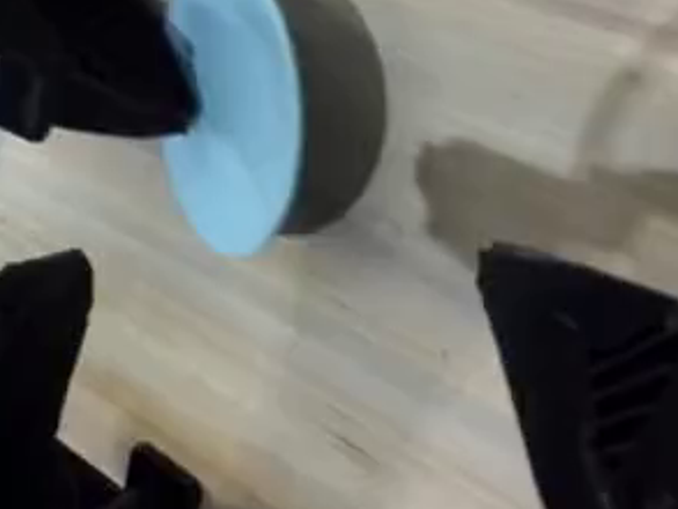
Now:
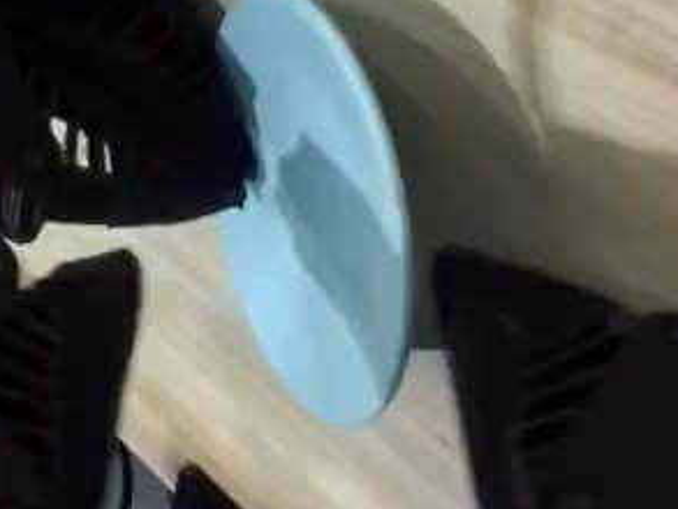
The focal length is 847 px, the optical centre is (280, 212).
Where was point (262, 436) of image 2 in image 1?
[200, 377]
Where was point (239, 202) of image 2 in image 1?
[183, 130]
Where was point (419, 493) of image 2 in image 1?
[327, 370]
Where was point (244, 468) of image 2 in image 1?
[184, 422]
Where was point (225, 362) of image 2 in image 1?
[168, 313]
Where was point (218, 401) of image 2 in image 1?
[162, 359]
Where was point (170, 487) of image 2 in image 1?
[116, 484]
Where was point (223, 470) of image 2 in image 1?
[166, 436]
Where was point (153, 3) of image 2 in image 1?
out of view
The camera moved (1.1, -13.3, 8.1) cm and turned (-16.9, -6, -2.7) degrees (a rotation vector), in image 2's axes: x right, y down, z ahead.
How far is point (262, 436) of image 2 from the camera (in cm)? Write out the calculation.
Match in image 1: (200, 377)
Lens distortion: small
Without the rotation = (200, 377) rotated by (16.9, 6, 2.7) degrees = (288, 123)
Disparity in y = 123 - 436 = -313 px
Pixels from centre = 123 - 212 = -89 px
Depth = (focal length · move down - pixels from centre · move ahead) / disparity = (847 · (-13.3) - (-89) · 8.1) / (-313) = (-11265.1 - (-720.9)) / (-313) = -10544.2 / (-313) = 33.7 cm
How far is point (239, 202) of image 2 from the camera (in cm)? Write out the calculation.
Match in image 1: (183, 130)
Lens distortion: small
Without the rotation = (183, 130) rotated by (16.9, 6, 2.7) degrees = (279, -139)
Disparity in y = -139 - 202 = -341 px
Pixels from centre = -139 - 212 = -351 px
Depth = (focal length · move down - pixels from centre · move ahead) / disparity = (847 · (-13.3) - (-351) · 8.1) / (-341) = (-11265.1 - (-2843.1)) / (-341) = -8422 / (-341) = 24.7 cm
